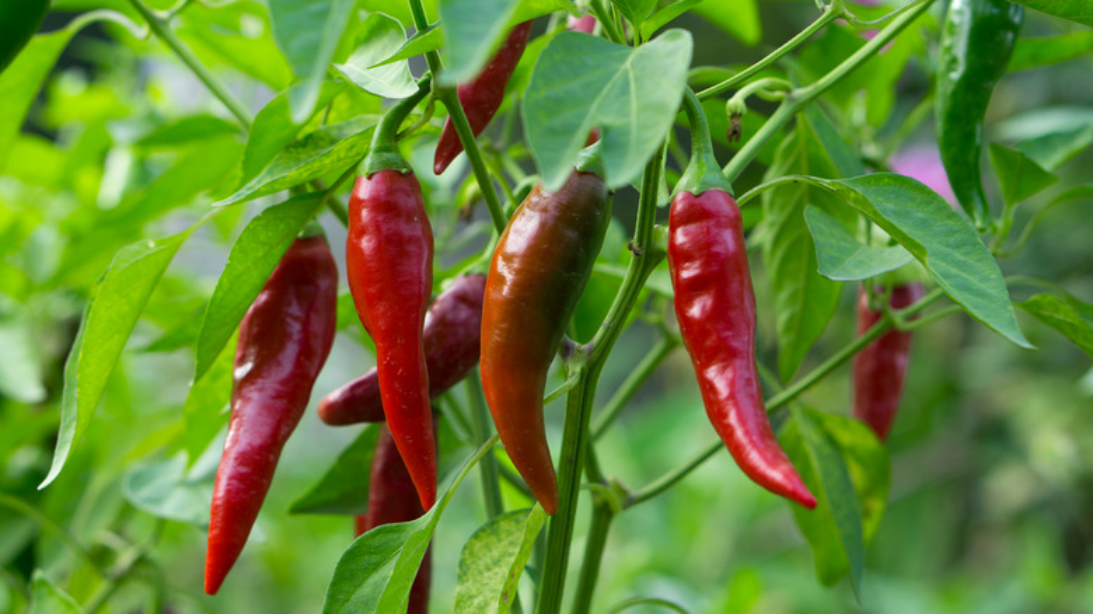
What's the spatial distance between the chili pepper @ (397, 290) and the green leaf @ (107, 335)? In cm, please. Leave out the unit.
8.3
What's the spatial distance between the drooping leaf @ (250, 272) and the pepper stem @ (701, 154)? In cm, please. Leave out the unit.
12.4
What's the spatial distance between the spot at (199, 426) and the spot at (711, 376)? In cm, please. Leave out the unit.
18.0
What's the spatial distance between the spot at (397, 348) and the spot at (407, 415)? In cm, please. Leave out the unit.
1.8
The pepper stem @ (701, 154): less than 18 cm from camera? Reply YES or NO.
NO
